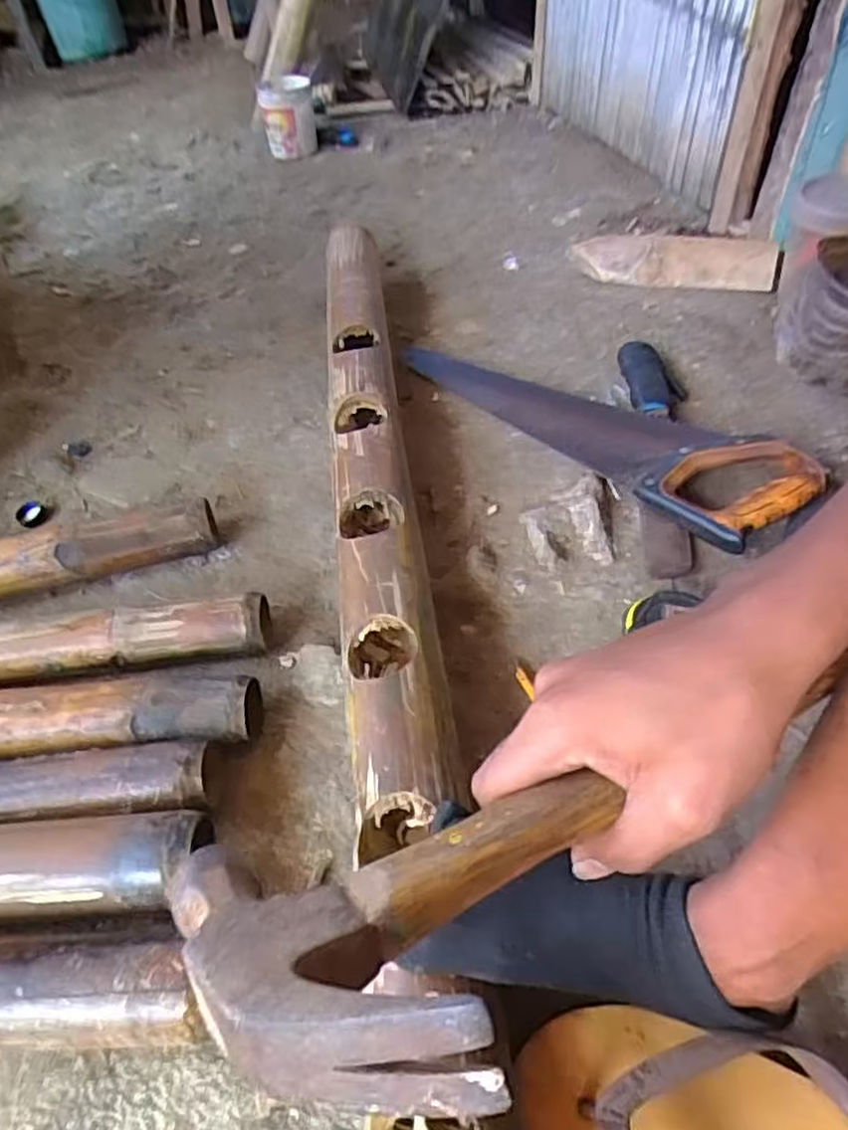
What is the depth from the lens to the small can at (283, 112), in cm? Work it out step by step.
Edge pixels: (282, 75), (292, 160)
Actual size across the view ≈ 18.2 cm
Size in pixels = √((292 − 282)² + (160 − 75)²) = 86 px
Focal length ≈ 730 px
Distance from the camera = focal length × actual size ÷ size in pixels = 730 × 18.2 ÷ 86 = 154.5 cm
